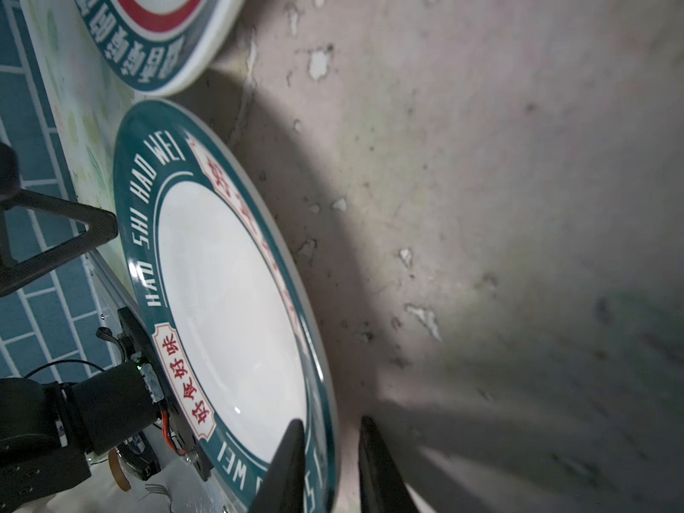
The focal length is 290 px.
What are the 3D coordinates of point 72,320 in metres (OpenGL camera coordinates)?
(-0.453, -0.101, -0.456)

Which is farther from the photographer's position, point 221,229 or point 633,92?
point 221,229

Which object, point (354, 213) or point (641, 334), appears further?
point (354, 213)

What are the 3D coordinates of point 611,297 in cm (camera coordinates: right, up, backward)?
(4.3, -0.6, -4.8)

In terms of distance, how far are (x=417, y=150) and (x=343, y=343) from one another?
55 millimetres

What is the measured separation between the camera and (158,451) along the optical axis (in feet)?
1.493

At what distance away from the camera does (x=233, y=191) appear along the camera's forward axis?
0.080 m

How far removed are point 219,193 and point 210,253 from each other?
0.033 metres

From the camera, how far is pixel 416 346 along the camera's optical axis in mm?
72

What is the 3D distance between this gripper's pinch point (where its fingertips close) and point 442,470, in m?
0.037

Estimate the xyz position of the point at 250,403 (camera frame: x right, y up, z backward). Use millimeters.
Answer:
(-46, -69, -140)

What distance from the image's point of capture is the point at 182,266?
14.7 centimetres

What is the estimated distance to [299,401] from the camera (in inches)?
4.24

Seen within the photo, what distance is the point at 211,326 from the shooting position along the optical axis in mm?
148

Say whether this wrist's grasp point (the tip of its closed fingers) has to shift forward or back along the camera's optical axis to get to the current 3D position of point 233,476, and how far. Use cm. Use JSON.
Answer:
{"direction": "forward", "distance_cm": 6.1}

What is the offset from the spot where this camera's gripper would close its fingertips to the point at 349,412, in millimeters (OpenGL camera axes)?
(8, 5, -2)

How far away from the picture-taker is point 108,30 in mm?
105

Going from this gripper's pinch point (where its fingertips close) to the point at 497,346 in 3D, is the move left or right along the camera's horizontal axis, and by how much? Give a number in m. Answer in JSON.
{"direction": "right", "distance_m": 0.038}

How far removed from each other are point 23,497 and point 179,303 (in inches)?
6.88

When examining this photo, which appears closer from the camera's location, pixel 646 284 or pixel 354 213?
pixel 646 284

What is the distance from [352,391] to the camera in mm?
91

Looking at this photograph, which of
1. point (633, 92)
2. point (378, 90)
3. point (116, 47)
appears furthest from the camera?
point (116, 47)

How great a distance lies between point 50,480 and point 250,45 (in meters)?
0.297

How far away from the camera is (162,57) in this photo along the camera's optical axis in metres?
0.086

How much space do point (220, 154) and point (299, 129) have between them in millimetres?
22

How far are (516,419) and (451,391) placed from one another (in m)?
0.013

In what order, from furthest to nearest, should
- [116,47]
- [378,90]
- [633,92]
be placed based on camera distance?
1. [116,47]
2. [378,90]
3. [633,92]
